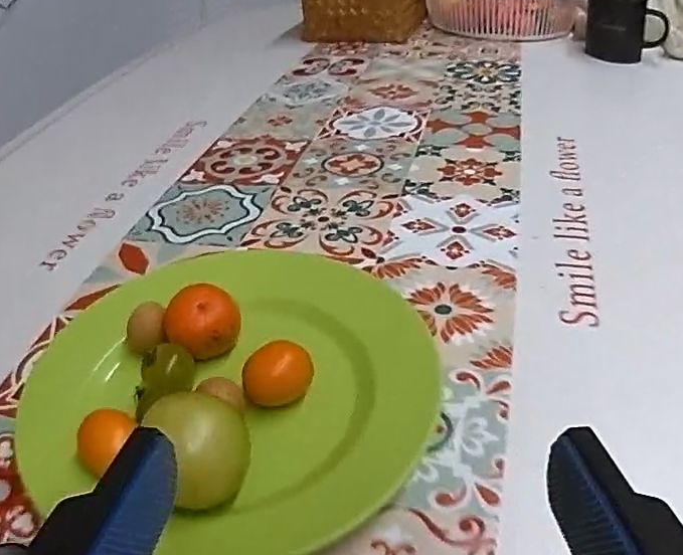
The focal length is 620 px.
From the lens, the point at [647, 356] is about 318 mm away.
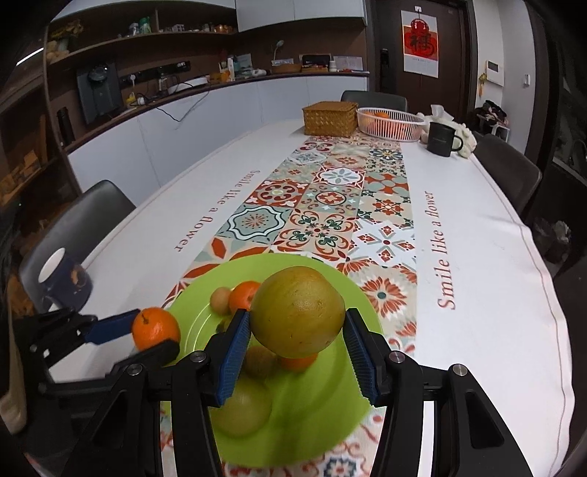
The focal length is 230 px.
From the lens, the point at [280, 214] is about 360 mm away.
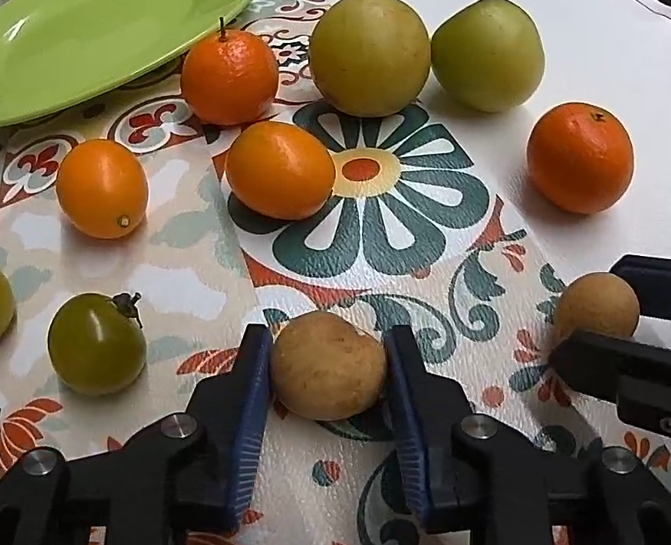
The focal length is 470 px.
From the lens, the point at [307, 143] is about 145 mm away.
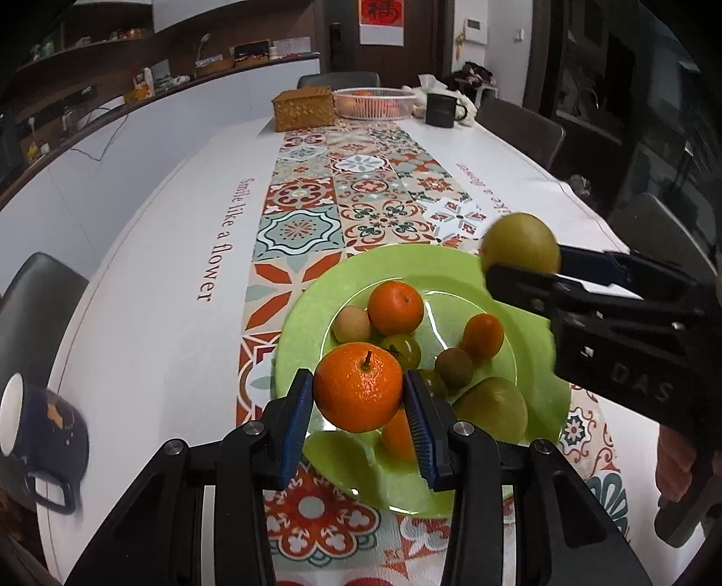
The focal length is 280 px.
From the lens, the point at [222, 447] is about 66 mm away.
